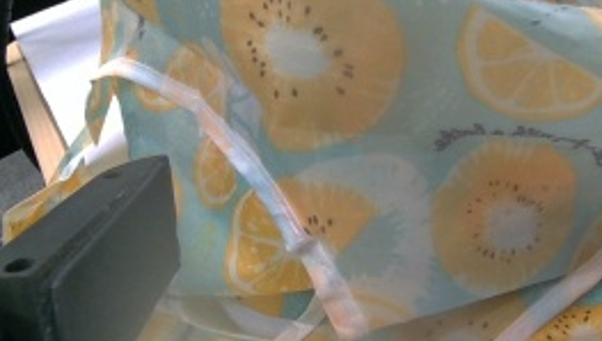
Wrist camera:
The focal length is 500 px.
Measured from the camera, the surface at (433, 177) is 12 cm away.
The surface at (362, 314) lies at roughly 13 cm from the camera.
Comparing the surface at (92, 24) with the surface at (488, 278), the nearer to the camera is the surface at (488, 278).
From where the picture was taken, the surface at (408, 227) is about 13 cm away.
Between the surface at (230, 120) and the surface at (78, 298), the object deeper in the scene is the surface at (230, 120).
